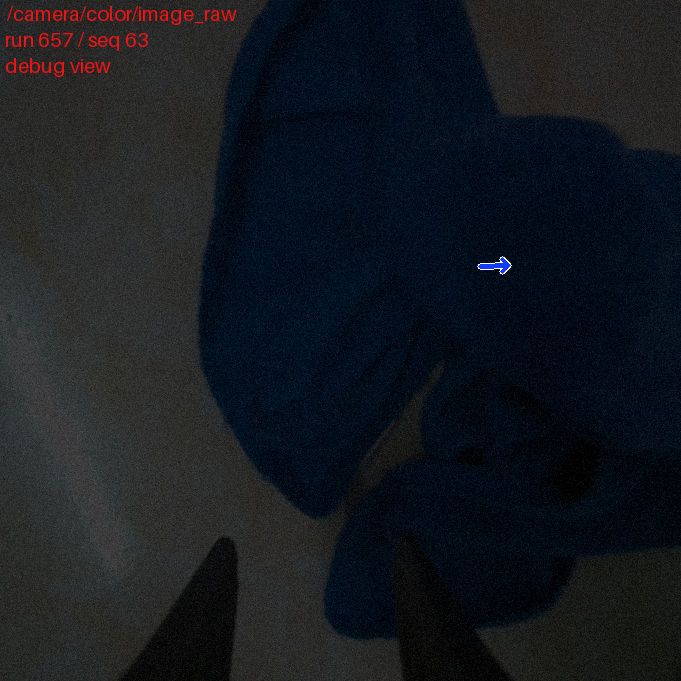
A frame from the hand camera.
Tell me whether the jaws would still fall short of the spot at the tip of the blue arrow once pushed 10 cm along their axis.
no

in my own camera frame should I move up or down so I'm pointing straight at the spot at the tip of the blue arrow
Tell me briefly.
Looks like up.

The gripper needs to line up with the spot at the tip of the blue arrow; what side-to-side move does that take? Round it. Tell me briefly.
For the spot at the tip of the blue arrow: 6 cm right.

